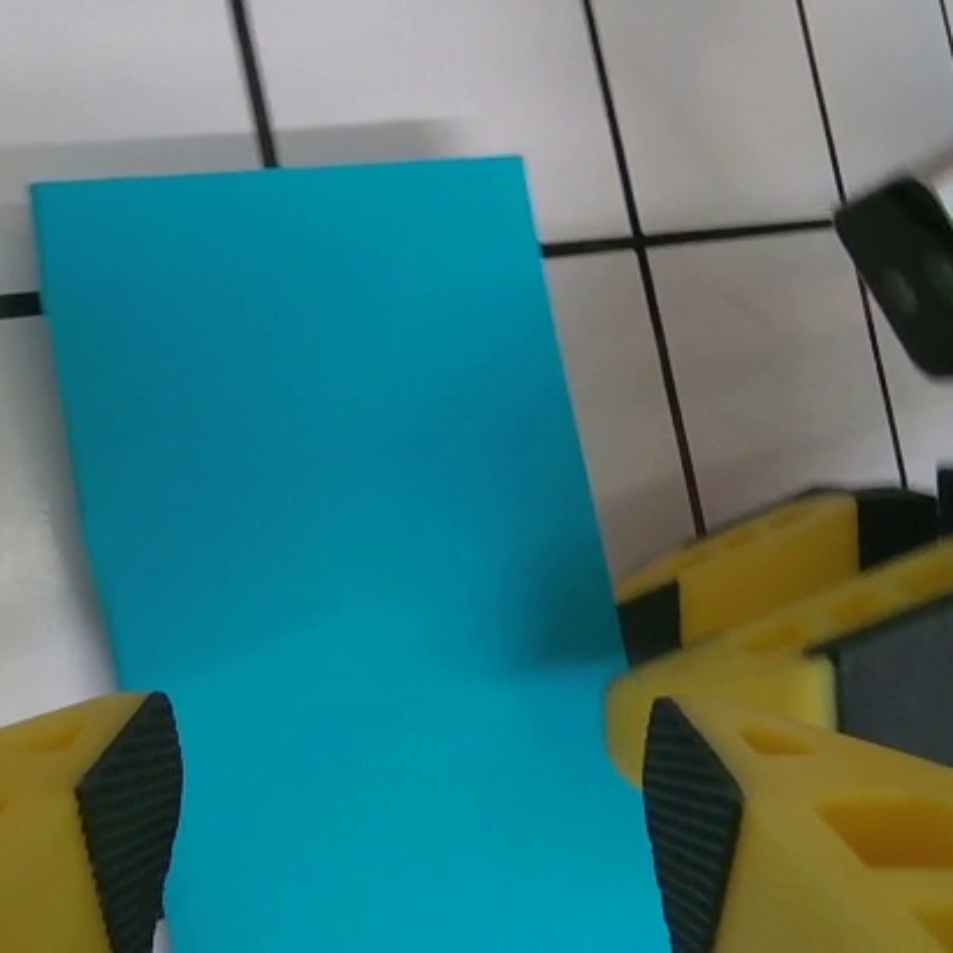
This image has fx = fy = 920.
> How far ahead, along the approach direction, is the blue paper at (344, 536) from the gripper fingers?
Around 2.5in forward.
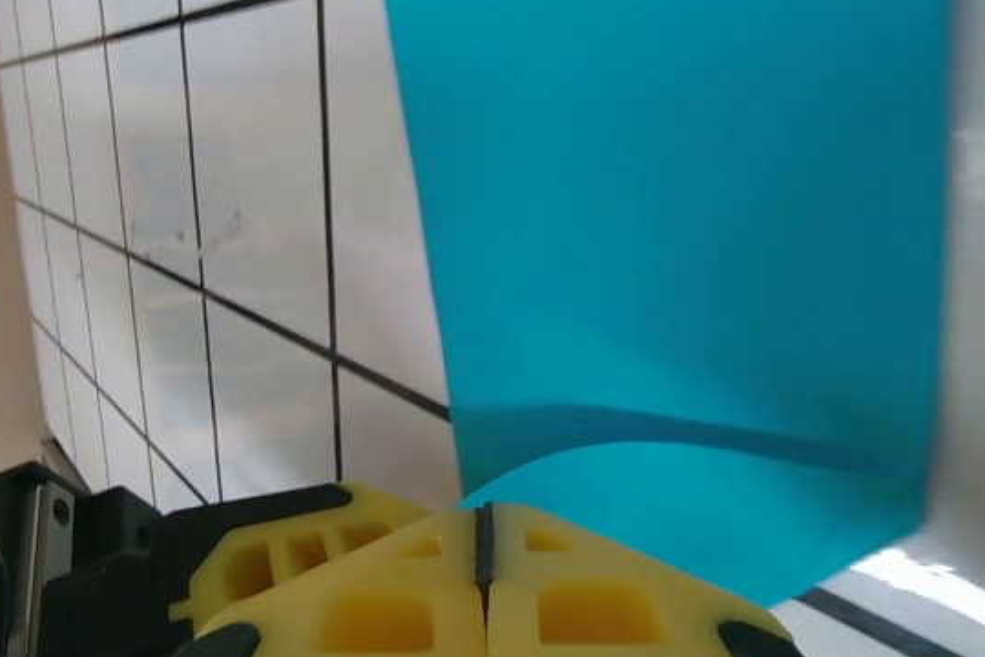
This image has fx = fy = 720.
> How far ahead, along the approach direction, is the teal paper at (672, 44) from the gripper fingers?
Around 1.8in forward.
